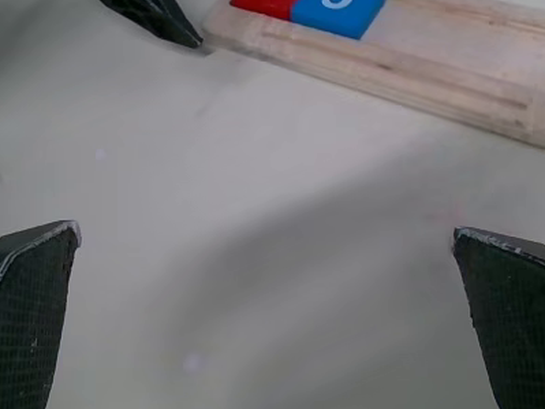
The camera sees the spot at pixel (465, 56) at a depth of 20.7 cm.
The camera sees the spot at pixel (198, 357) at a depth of 16.2 cm.
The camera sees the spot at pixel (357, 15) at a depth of 22.1 cm.
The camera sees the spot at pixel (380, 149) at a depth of 19.1 cm.
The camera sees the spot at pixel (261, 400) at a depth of 15.2 cm.
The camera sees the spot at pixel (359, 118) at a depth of 20.0 cm.
